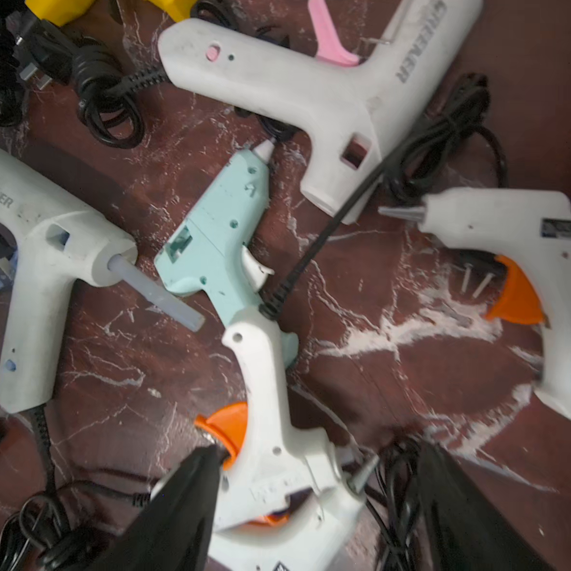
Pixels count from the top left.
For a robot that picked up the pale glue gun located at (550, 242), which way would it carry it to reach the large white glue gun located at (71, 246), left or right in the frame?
left
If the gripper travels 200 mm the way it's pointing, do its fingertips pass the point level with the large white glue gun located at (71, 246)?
yes
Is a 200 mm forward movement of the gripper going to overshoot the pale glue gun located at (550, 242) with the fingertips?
yes
